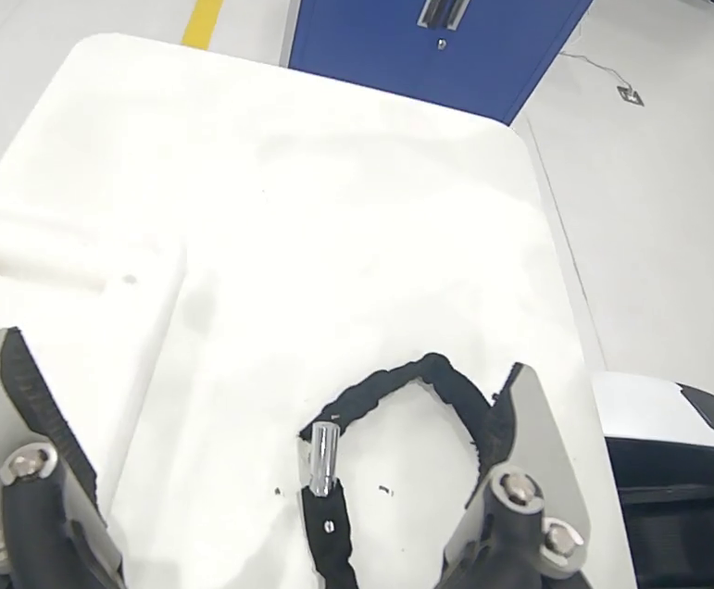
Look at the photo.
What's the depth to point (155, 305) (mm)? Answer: 318 mm
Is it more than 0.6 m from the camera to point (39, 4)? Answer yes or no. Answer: yes
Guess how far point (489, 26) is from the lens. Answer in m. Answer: 1.125 m
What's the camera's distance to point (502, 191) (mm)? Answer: 591 mm
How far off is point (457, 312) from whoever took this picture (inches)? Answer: 18.0 in
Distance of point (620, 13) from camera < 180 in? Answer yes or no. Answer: yes
